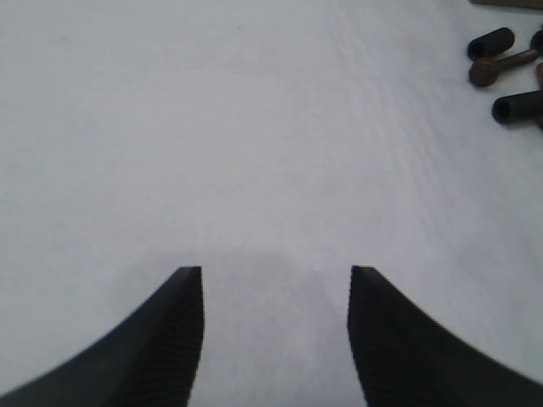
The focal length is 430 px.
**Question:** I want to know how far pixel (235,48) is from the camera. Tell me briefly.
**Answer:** Roughly 0.294 m from the viewpoint.

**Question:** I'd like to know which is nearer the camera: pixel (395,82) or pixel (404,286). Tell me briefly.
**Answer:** Closer: pixel (404,286)

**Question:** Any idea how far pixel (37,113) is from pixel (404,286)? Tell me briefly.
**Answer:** 0.216 m or so.

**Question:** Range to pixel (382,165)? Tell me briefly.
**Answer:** 0.252 m or so.

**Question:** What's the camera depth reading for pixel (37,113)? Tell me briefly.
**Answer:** Its depth is about 0.238 m.

